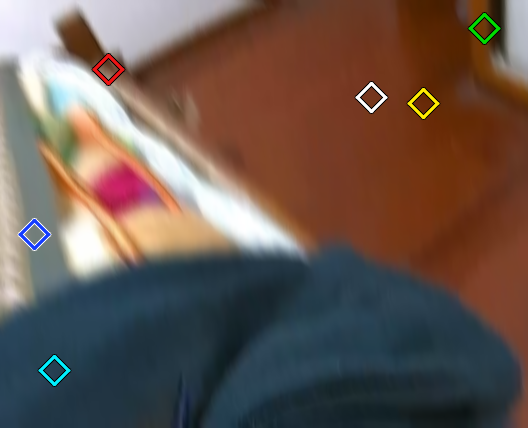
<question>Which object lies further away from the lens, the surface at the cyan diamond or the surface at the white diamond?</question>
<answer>the surface at the white diamond</answer>
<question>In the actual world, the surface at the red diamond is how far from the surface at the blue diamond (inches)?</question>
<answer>27.7 inches</answer>
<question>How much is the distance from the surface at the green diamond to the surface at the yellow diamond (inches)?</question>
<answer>10.4 inches</answer>
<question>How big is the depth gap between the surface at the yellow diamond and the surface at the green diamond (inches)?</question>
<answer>6.5 inches</answer>
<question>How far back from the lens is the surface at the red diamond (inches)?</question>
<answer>33.2 inches</answer>
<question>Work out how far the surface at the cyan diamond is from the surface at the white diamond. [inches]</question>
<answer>44.2 inches</answer>
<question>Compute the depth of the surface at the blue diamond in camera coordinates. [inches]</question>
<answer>9.3 inches</answer>
